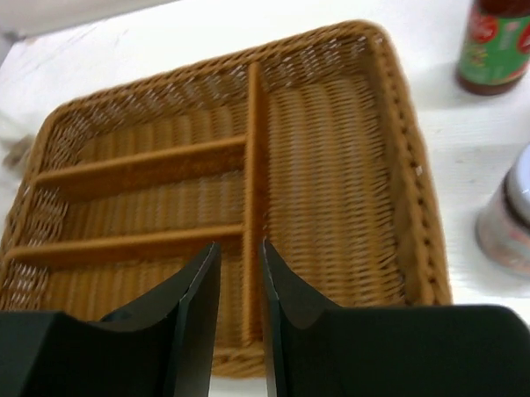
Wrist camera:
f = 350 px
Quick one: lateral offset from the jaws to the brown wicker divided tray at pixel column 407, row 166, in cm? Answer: Right by 11.5 cm.
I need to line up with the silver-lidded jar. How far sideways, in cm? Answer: Right by 15.7 cm.
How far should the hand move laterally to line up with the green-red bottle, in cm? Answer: Right by 19.0 cm.
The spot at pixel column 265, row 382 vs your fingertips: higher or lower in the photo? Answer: Lower.
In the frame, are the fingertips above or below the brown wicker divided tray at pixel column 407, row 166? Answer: Below.
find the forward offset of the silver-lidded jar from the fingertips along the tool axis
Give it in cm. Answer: Roughly 4.2 cm.
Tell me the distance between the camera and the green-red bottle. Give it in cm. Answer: Roughly 25.6 cm.
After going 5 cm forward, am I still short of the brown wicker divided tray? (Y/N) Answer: Y.
